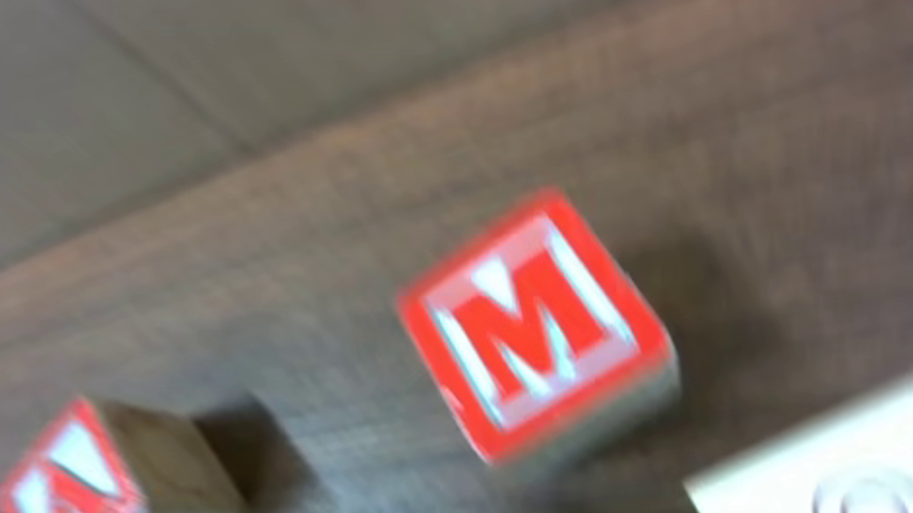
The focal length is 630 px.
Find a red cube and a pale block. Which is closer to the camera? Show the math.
Red cube: at (532, 322), depth ~ 8.9 cm
Pale block: at (119, 498), depth ~ 11.3 cm
Comparison: 8.9 < 11.3
Closer to the camera: red cube
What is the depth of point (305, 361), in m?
0.14
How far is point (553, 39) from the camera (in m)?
0.14
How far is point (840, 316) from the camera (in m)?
0.10
